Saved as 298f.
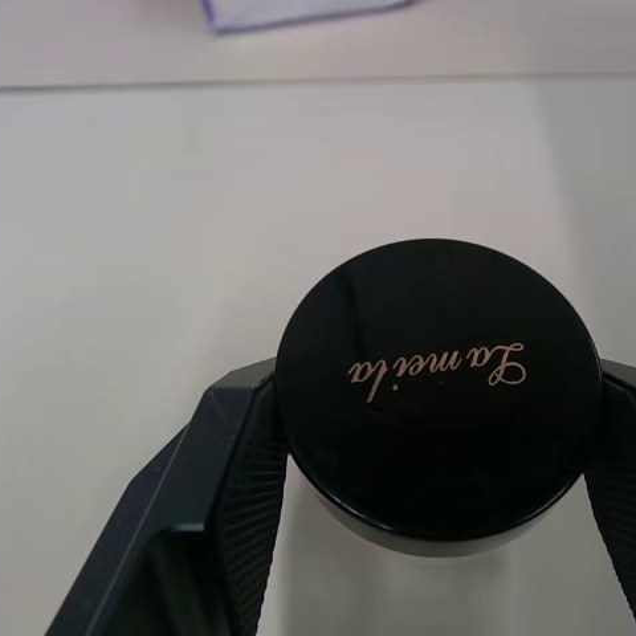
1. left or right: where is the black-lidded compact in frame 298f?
right
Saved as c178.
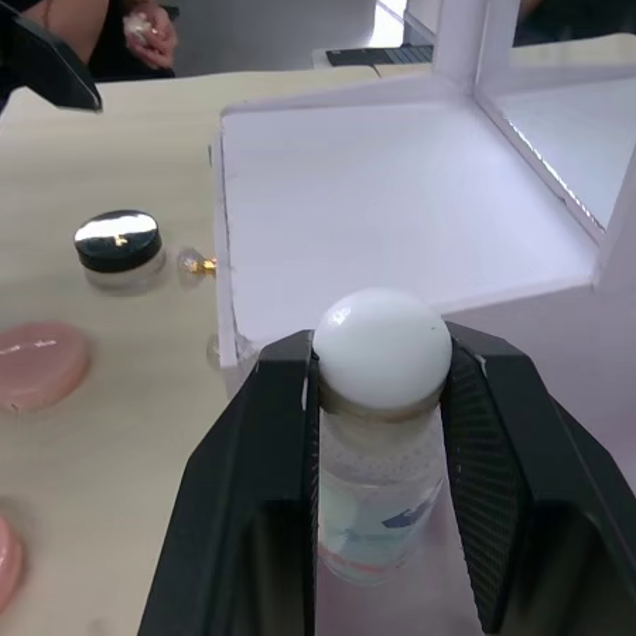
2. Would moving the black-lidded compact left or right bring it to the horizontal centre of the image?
right
